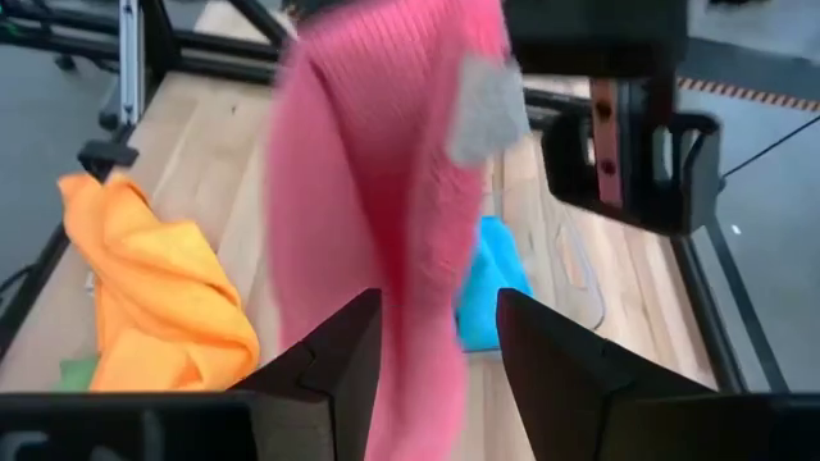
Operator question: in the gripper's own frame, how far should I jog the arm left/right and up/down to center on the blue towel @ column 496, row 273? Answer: Right: 8.4 centimetres, down: 13.7 centimetres.
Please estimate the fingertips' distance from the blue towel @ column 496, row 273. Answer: 33.8 centimetres.
